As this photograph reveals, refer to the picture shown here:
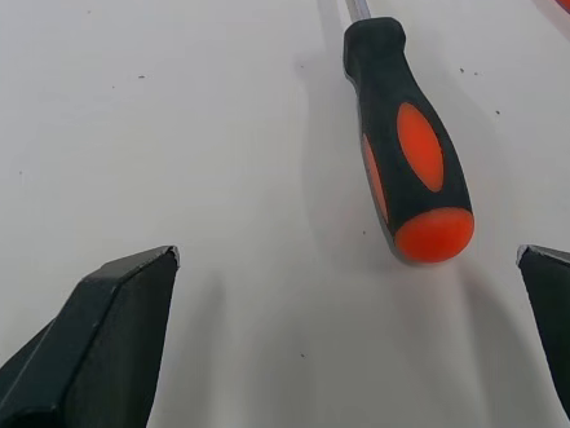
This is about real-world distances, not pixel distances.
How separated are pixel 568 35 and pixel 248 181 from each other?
0.438 ft

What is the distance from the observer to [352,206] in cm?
15.7

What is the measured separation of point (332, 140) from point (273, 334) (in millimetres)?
69

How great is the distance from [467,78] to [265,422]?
136mm

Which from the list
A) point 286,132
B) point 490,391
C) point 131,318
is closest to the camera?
point 131,318

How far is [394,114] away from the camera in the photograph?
15.2cm

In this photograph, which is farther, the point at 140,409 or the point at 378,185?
the point at 378,185

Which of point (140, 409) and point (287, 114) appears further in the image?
point (287, 114)

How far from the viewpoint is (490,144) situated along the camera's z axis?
0.17 m

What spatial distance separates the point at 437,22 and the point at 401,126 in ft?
0.25

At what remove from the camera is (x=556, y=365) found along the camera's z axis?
88 mm

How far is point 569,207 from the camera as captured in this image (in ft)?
0.49

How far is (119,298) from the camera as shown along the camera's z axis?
0.07 m

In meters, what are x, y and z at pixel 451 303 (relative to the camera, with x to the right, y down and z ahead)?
(0.046, 0.025, 0.138)

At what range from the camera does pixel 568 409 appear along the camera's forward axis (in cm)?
8.3

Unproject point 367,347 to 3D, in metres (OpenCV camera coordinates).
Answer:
(0.022, 0.036, 0.134)

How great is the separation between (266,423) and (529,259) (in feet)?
0.24

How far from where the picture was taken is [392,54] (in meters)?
0.17

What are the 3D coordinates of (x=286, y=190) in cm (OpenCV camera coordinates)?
(0.0, -0.7, 16.2)

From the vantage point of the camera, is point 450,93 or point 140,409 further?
point 450,93

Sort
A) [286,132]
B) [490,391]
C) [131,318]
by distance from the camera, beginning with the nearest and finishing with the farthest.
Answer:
1. [131,318]
2. [490,391]
3. [286,132]

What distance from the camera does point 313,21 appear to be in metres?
0.21

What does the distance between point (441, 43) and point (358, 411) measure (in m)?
0.14
